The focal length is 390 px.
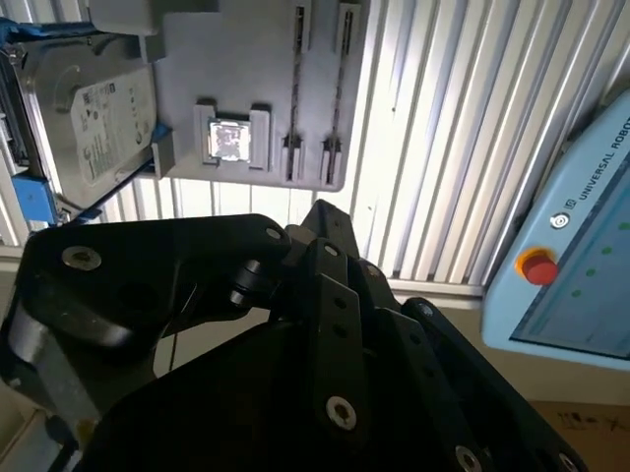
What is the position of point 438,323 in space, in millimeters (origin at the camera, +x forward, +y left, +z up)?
(111, -35, -25)

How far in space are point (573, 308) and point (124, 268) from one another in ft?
1.561

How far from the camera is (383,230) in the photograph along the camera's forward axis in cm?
40.7

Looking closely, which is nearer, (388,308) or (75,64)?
(388,308)

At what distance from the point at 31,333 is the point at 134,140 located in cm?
26.7

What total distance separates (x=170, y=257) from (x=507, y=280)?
0.391 meters

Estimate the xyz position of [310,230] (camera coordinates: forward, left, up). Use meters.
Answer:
(0.137, 0.001, 0.002)

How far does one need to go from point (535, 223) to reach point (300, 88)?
0.249 metres

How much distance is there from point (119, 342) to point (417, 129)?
0.333m

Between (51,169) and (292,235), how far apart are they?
172mm

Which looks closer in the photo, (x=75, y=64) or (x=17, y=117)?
(x=17, y=117)

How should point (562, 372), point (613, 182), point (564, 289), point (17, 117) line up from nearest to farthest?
point (17, 117) → point (613, 182) → point (564, 289) → point (562, 372)

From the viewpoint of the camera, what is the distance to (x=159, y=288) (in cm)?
7.6

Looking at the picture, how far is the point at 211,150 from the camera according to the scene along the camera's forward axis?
347mm

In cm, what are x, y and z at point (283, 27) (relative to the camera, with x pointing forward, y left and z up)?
(30.3, 2.4, 16.3)

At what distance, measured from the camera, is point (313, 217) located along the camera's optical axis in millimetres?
154

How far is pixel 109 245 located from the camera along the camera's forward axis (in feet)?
0.257

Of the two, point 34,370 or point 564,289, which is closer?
point 34,370

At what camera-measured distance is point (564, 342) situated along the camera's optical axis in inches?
17.69

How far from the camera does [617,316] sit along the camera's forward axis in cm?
42.7

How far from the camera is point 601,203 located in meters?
0.352

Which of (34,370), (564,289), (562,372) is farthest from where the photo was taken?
(562,372)

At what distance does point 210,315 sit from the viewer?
0.103m
